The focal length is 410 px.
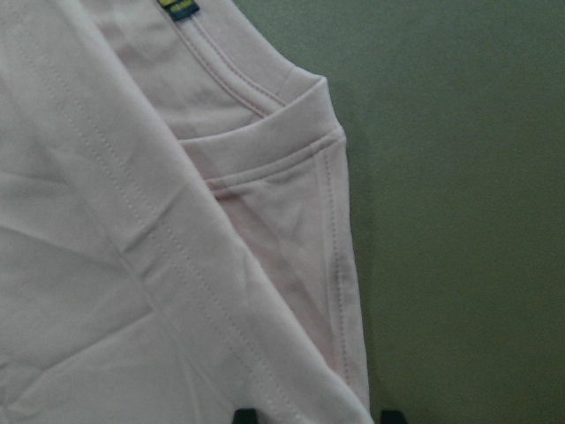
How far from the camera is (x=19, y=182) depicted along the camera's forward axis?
0.506ft

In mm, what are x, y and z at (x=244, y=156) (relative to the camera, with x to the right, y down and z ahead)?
(-15, -20, 152)

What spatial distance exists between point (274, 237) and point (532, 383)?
0.348ft

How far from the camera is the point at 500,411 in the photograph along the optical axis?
0.14 meters

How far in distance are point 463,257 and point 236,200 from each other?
0.09 metres

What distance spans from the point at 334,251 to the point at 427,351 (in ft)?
0.16

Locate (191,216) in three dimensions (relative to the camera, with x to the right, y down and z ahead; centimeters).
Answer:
(-3.4, 0.2, 15.1)

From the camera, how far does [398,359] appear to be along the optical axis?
147 millimetres

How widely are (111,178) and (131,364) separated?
0.226 ft

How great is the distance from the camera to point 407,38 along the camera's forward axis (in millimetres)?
154

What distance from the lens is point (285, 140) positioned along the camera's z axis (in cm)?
15.2

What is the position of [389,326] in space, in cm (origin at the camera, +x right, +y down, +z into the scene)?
(3.9, 4.2, 14.8)

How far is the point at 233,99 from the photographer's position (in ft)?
0.51

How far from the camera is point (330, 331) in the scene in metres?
0.15

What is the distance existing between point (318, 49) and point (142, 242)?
0.10 m

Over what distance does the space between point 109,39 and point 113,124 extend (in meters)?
0.03

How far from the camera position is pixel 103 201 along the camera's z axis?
15.3 cm

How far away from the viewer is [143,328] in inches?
5.91
